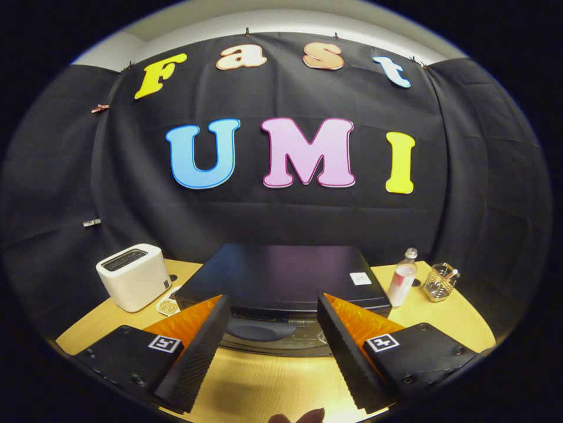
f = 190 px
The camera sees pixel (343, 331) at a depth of 80mm.
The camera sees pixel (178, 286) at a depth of 512mm.
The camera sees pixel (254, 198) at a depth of 724mm.
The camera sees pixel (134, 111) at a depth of 606mm.
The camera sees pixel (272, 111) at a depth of 650mm.
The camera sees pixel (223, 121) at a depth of 653mm.
